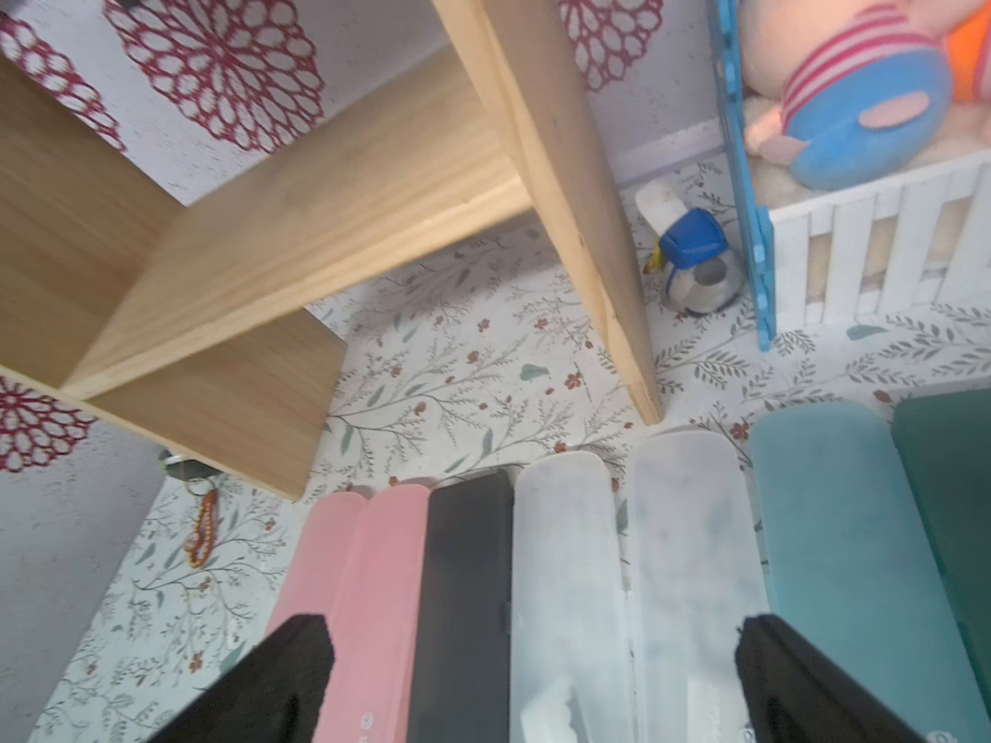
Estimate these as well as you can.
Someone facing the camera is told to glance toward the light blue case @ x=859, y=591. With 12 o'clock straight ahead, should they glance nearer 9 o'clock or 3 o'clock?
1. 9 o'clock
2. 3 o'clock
1. 9 o'clock
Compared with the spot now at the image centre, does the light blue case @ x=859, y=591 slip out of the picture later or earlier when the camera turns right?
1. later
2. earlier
1. later
